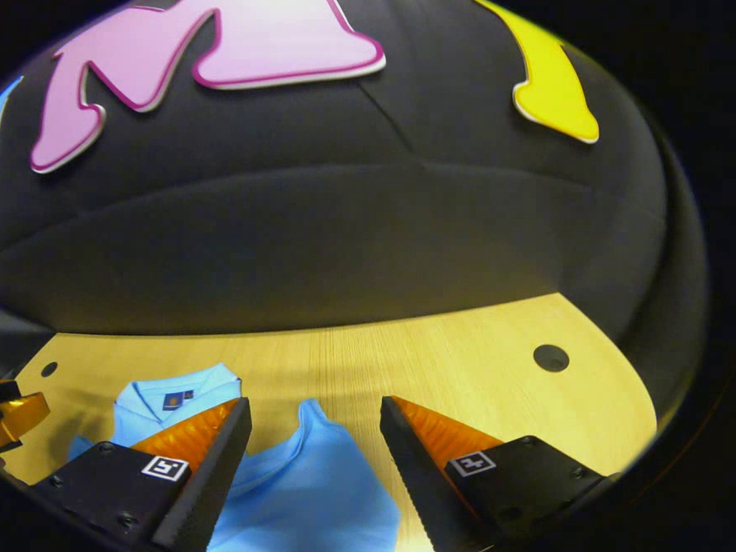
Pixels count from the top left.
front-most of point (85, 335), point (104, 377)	point (104, 377)
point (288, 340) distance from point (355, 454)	204 mm
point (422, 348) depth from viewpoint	328 mm
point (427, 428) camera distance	105 mm
